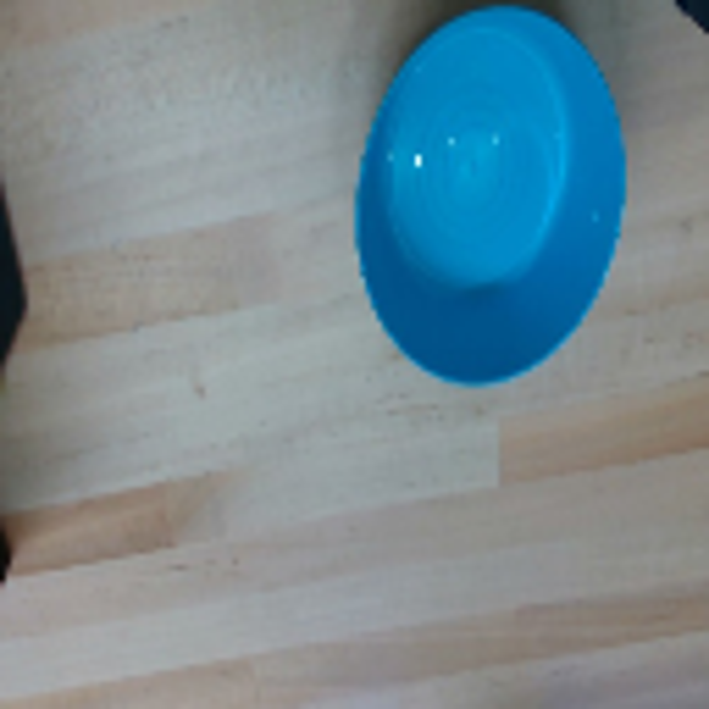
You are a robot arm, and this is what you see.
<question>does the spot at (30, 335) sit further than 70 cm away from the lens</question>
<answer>No.</answer>
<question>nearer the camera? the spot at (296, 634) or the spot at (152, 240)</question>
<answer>The spot at (152, 240).</answer>
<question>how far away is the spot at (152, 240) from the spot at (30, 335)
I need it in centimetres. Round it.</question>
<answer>8 cm.</answer>
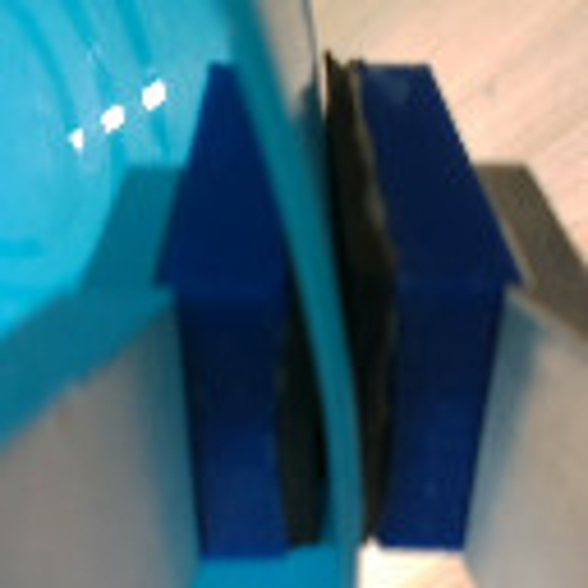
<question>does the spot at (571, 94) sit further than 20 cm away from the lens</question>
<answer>Yes.</answer>
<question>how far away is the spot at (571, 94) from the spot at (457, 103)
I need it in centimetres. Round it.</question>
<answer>6 cm.</answer>
